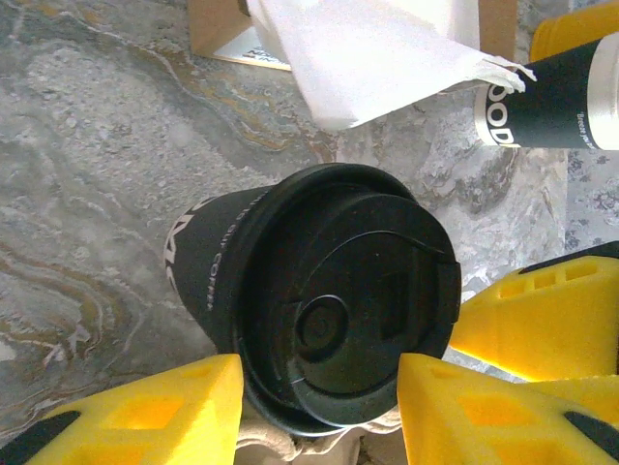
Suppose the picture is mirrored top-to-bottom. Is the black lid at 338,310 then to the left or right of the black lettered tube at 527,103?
left
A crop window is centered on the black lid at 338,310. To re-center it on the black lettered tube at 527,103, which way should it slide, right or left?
right
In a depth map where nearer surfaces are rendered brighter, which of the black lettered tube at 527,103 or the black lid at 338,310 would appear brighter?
the black lid
